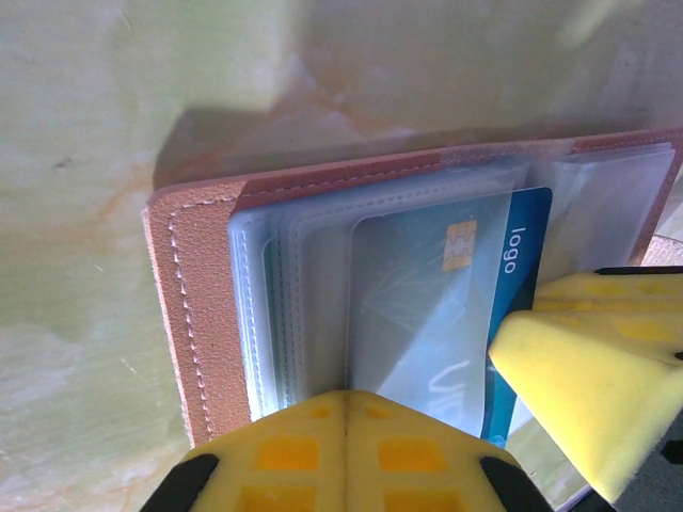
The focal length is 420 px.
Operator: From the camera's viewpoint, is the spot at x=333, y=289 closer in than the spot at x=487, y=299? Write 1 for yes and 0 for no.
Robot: 1
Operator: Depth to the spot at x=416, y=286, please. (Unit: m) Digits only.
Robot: 0.090
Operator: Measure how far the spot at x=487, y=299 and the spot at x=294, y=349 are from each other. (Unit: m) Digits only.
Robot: 0.051
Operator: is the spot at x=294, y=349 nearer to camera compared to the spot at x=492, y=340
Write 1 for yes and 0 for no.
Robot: 1
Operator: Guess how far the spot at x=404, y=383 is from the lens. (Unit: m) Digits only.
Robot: 0.101
